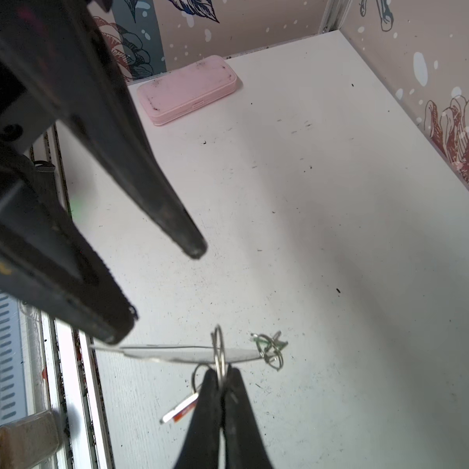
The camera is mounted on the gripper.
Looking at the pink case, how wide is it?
0.095 metres
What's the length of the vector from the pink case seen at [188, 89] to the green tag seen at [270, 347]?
0.481 metres
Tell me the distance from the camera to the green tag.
0.386 metres
